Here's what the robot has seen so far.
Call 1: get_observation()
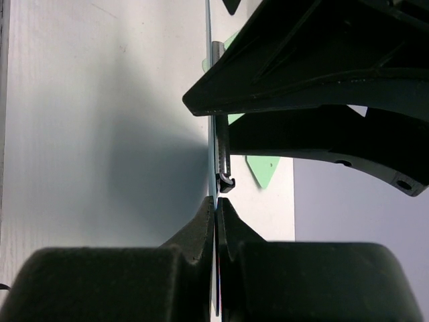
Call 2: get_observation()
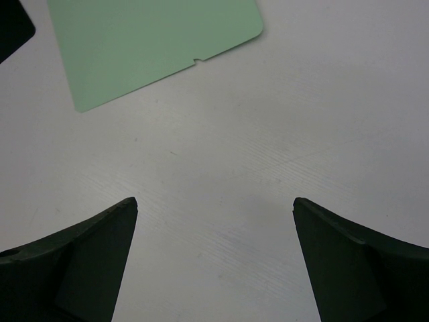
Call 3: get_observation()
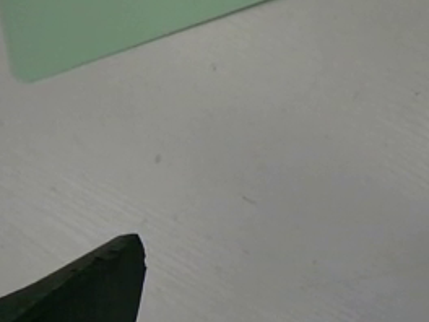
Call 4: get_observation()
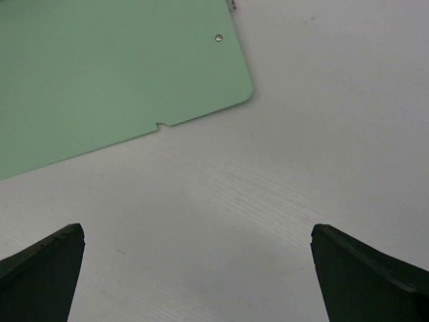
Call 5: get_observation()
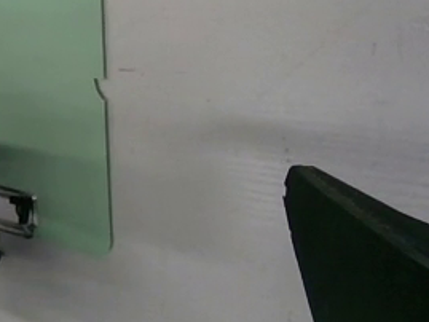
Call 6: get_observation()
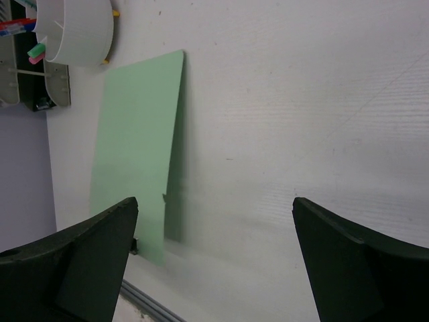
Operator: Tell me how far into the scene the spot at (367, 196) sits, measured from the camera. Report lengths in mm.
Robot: Roughly 234 millimetres
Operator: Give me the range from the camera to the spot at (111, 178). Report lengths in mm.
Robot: Roughly 442 millimetres
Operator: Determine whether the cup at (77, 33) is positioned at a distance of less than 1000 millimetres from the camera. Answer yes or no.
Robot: Yes
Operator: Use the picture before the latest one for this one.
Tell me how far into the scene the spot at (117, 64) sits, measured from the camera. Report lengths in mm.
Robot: Roughly 330 millimetres
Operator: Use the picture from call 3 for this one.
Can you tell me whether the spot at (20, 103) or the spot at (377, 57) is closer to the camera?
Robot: The spot at (377, 57)
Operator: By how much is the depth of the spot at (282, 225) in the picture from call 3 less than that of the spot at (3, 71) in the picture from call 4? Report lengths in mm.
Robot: 61 millimetres
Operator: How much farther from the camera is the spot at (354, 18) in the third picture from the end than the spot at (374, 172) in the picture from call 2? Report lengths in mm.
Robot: 79 millimetres
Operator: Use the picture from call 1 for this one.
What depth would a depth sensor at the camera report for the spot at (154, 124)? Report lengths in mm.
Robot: Roughly 359 millimetres
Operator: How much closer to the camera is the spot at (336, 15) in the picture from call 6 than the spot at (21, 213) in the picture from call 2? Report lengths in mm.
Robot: 181 millimetres
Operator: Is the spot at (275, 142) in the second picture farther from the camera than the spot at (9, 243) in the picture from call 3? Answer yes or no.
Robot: No
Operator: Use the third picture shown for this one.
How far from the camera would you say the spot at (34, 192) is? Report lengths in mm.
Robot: Roughly 427 millimetres
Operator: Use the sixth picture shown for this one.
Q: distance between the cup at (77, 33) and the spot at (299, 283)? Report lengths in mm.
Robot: Roughly 485 millimetres
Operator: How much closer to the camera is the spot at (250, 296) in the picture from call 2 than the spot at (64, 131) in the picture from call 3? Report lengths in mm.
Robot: 78 millimetres
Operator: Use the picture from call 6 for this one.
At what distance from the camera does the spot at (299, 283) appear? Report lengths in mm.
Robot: Roughly 286 millimetres
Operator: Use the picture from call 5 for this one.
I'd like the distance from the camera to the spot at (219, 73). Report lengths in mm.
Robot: Roughly 301 millimetres
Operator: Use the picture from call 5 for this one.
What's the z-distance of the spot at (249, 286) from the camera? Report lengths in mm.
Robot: Roughly 320 millimetres
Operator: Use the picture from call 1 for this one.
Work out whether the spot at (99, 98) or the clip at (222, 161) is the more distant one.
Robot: The spot at (99, 98)
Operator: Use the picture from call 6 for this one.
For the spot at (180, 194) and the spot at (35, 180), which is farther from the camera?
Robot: The spot at (35, 180)
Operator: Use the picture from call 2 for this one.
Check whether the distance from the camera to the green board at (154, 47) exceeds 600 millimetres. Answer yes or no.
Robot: No
